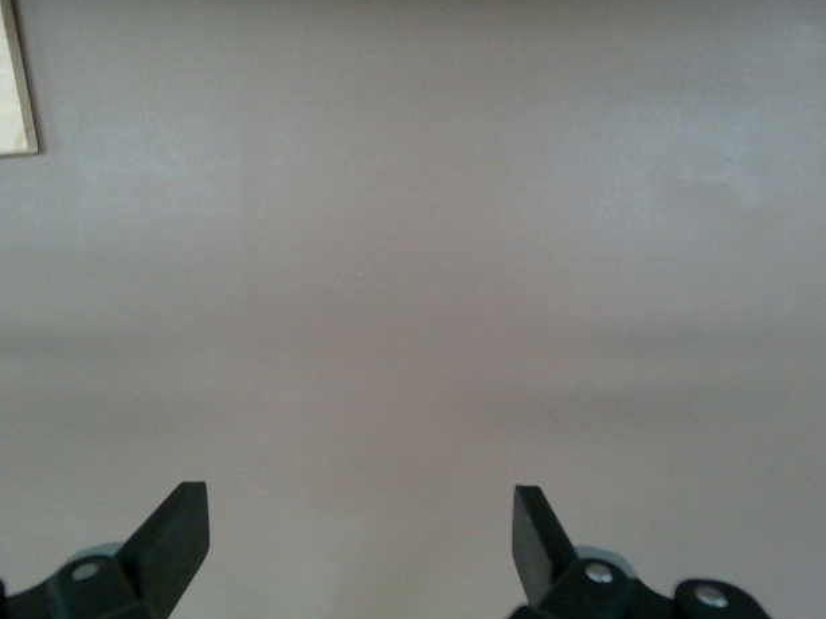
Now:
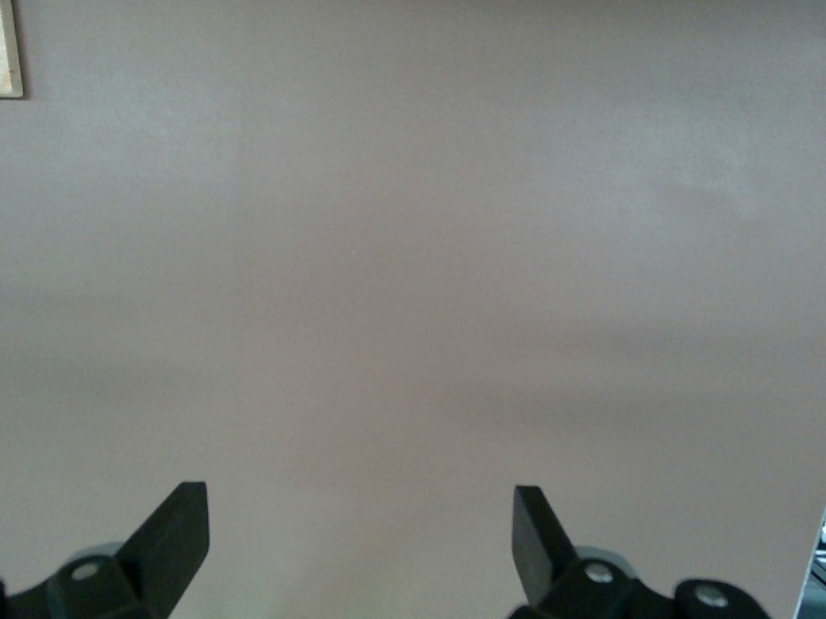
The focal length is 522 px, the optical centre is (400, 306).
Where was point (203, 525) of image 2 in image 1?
on the gripper
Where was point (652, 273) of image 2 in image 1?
[660, 270]
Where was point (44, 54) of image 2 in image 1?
[56, 110]
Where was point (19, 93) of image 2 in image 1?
[34, 149]
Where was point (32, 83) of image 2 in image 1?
[46, 139]
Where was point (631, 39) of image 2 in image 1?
[618, 42]
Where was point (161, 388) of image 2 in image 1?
[184, 420]
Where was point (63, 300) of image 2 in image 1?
[86, 341]
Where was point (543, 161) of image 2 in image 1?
[540, 169]
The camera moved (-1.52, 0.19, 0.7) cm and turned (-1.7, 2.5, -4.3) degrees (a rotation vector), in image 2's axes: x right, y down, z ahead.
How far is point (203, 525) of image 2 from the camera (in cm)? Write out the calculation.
In image 1: it moves with the camera, so can't triangulate
Depth ≈ 14.9 cm
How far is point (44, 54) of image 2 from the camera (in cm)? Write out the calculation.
In image 1: (56, 110)
Lens distortion: small
Without the rotation = (56, 110) rotated by (1.7, -2.5, 4.3) degrees = (35, 59)
Shift in x = 35 - 44 = -9 px, too small to triangulate
Depth ≈ 52.7 cm
